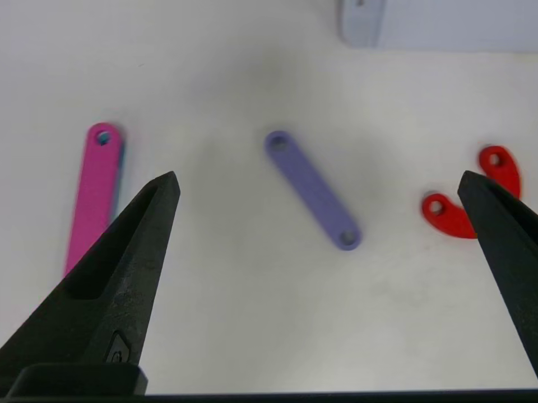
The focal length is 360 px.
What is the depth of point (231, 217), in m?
0.228
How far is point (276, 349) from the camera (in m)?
0.221
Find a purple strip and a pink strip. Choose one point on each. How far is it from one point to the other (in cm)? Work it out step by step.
Purple strip: at (319, 197), depth: about 22.4 cm
Pink strip: at (92, 209), depth: about 21.1 cm
Offset in the image plane: about 13.4 cm
Depth offset = 22.4 - 21.1 = 1.3 cm
Distance = sqrt(offset in the image plane^2 + depth offset^2) = sqrt(13.4^2 + 1.3^2) = 13.5 cm
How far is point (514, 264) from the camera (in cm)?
9.2
